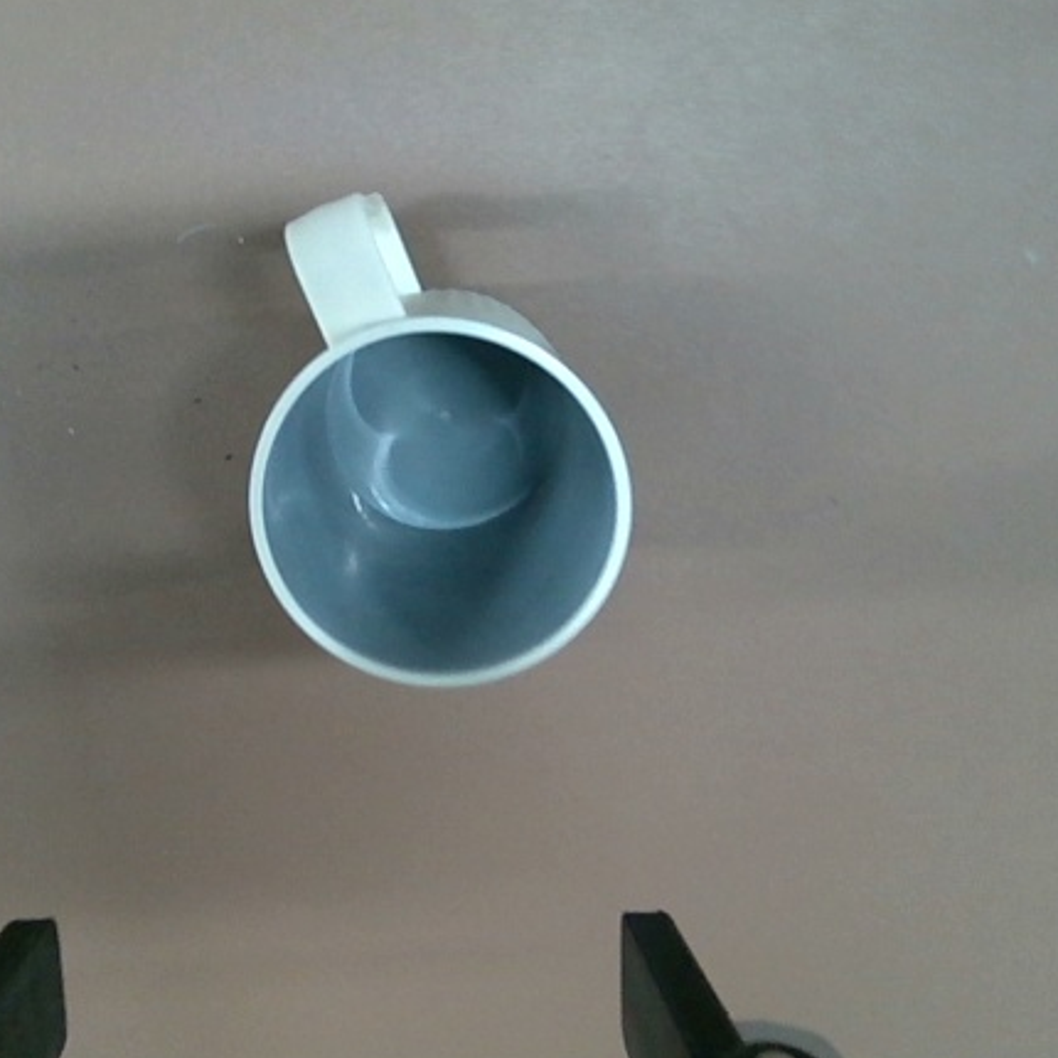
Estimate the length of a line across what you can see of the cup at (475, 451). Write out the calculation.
Actual size ≈ 7.8 cm
Edges: (266, 421), (626, 473)
Apparent size = √((626 − 266)² + (473 − 421)²) = 364 px
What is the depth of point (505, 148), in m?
0.27
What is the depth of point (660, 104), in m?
0.26
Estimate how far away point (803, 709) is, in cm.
33.1
